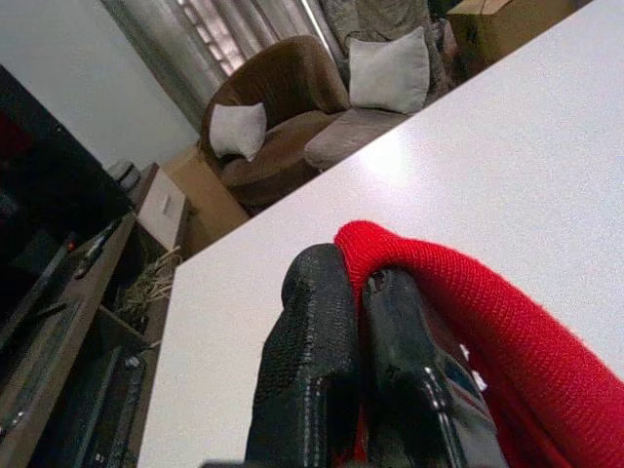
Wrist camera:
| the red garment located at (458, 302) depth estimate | 0.08 m. |
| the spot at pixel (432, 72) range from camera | 1.23 m. |
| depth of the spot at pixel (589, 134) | 0.38 m. |
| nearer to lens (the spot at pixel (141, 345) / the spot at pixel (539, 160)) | The spot at pixel (539, 160). |
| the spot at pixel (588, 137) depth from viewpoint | 0.38 m. |
